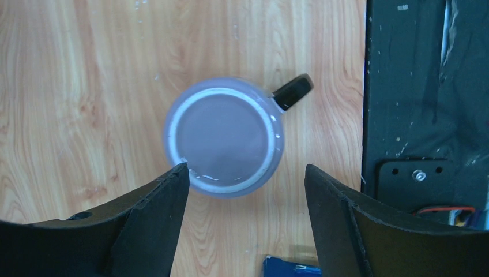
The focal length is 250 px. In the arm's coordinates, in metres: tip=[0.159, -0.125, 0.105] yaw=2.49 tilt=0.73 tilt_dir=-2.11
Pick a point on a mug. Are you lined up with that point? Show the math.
Mug: at (223, 129)
Where the gripper would land if lowered straight down: (249, 163)
Error right in the picture ≈ -0.017 m
Error up in the picture ≈ 0.022 m
Picture right, in the arm's axes = (cos(yaw), sin(yaw)) = (cos(2.49), sin(2.49)) = (-0.795, 0.606)
Picture up, in the arm's axes = (-sin(yaw), cos(yaw)) = (-0.606, -0.795)
Move = error right * picture right + error up * picture up = -0.017 * (-0.795, 0.606) + 0.022 * (-0.606, -0.795) = (0.000, -0.028) m
New position = tip + move = (0.159, -0.125) + (0.000, -0.028) = (0.159, -0.153) m
Distance to move = sqrt(0.000^2 + (-0.028)^2) = 0.028 m
Lined up (within 0.02 m)? 0.028 >= 0.02, so no
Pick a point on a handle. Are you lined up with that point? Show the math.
Handle: at (297, 88)
Where the gripper would land if lowered straight down: (249, 163)
Error right in the picture ≈ 0.032 m
Error up in the picture ≈ 0.050 m
Picture right, in the arm's axes = (cos(yaw), sin(yaw)) = (cos(2.49), sin(2.49)) = (-0.795, 0.606)
Picture up, in the arm's axes = (-sin(yaw), cos(yaw)) = (-0.606, -0.795)
Move = error right * picture right + error up * picture up = 0.032 * (-0.795, 0.606) + 0.050 * (-0.606, -0.795) = (-0.056, -0.020) m
New position = tip + move = (0.159, -0.125) + (-0.056, -0.020) = (0.103, -0.145) m
Distance to move = sqrt((-0.056)^2 + (-0.020)^2) = 0.059 m
Lined up (within 0.02 m)? 0.059 >= 0.02, so no
